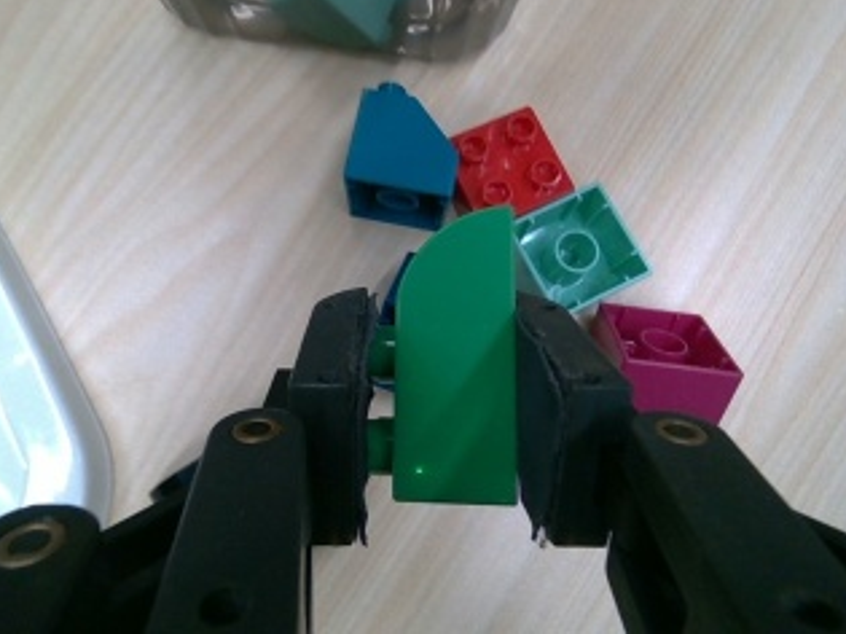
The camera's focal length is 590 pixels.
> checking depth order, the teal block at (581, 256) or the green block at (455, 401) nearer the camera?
the green block
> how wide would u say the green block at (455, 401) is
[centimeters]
1.9 centimeters
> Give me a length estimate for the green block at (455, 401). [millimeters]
45 millimeters
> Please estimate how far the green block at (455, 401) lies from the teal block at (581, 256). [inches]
4.0 inches
